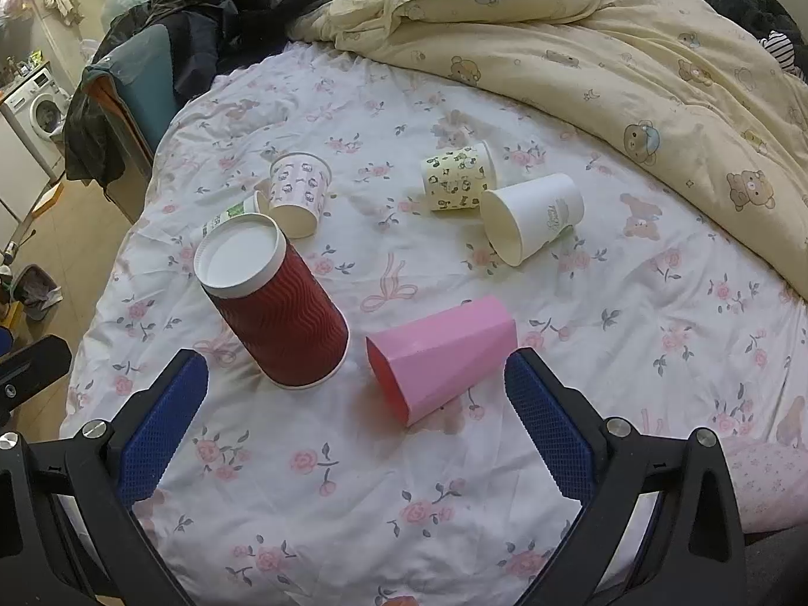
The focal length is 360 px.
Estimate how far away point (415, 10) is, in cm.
49.4
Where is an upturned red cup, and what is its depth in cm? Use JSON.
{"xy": [276, 305], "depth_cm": 21.2}
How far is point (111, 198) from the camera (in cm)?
90.4
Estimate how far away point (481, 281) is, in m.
0.304
